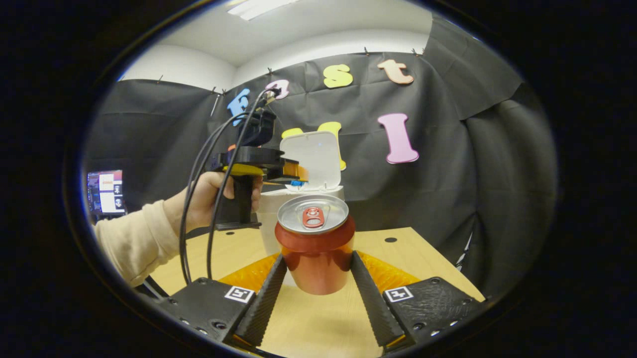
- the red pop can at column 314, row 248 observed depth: 9.9 cm
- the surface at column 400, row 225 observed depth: 71.7 cm
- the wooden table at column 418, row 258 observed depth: 40.5 cm
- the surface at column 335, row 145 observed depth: 45.9 cm
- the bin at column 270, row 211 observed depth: 33.1 cm
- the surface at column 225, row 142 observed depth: 99.1 cm
